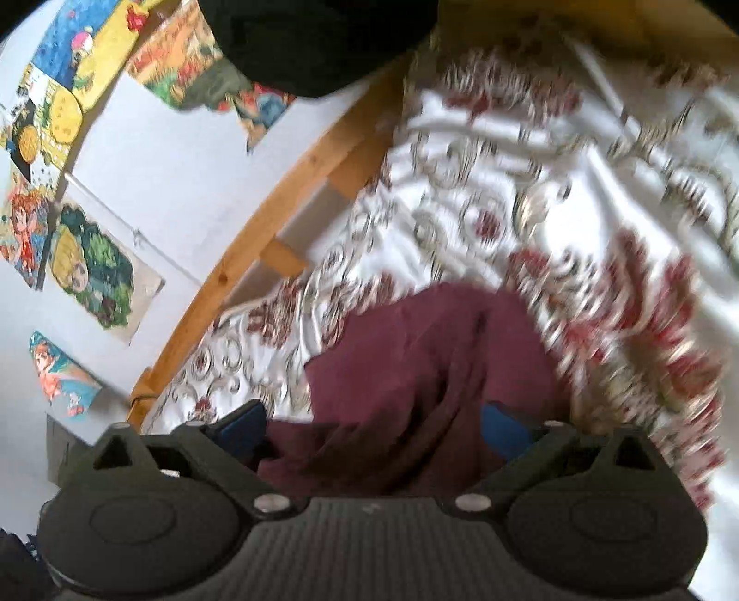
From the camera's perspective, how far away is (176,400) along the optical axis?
1.903 feet

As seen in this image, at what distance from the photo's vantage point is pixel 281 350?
542 millimetres

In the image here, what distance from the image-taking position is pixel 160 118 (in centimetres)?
49.2

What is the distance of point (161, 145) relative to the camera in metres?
0.53

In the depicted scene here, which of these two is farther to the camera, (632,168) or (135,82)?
(135,82)

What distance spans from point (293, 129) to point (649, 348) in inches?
24.40

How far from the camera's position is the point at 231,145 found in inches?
21.66

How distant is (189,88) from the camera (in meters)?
0.47

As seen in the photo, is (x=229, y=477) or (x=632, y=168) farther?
(x=632, y=168)

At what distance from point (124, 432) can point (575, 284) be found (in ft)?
0.76

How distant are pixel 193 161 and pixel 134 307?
39.1 centimetres

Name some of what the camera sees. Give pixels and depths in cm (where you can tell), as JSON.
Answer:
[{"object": "maroon garment", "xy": [429, 361]}, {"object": "black garment", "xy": [314, 41], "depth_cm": 24.6}]

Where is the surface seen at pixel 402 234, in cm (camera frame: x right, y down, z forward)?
(3.2, -9.7, 37.4)

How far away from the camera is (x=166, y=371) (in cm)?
72.4

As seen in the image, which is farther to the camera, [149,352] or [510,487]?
[149,352]

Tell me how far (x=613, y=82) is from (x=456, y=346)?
0.25m

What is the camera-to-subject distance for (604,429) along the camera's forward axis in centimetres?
12.8

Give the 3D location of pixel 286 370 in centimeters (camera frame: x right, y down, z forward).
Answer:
(-13.0, 7.2, 49.8)
